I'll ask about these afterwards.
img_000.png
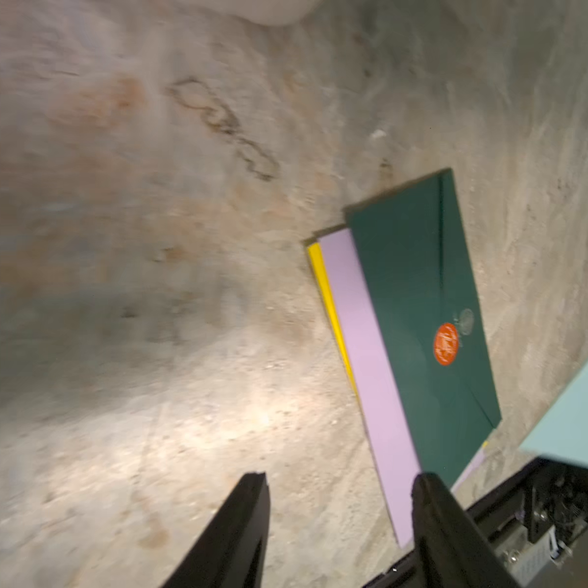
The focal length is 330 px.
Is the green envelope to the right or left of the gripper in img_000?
right

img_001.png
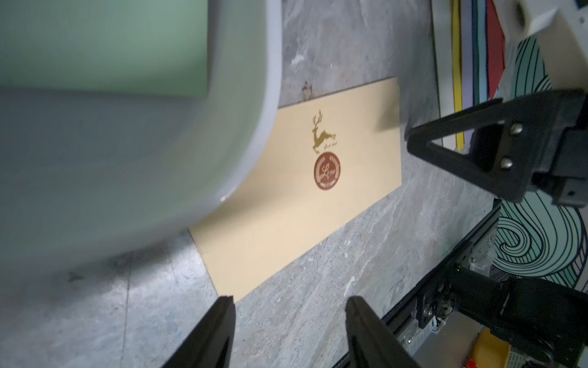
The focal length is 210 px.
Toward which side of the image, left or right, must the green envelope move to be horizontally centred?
right

